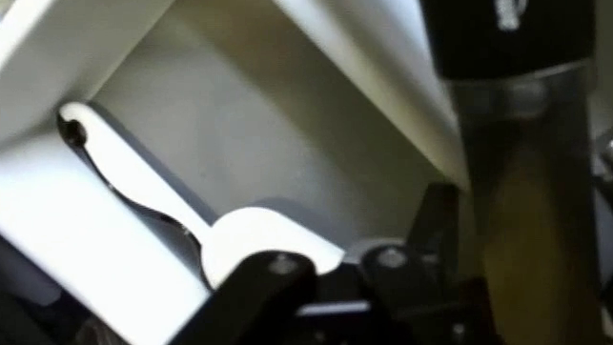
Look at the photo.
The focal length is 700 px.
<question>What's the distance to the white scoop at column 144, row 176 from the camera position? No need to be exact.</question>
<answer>Close to 214 mm.</answer>
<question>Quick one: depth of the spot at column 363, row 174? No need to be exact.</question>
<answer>Roughly 197 mm from the viewpoint.</answer>
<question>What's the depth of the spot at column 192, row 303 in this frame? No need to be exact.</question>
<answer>The spot at column 192, row 303 sits about 219 mm away.</answer>
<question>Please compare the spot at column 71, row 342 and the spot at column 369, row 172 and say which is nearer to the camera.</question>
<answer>That would be the spot at column 369, row 172.</answer>
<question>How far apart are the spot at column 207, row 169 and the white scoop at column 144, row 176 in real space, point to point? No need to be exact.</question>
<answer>Around 18 mm.</answer>
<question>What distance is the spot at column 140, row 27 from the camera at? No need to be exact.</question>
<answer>Around 197 mm.</answer>
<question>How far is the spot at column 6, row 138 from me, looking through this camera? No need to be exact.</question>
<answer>About 207 mm.</answer>
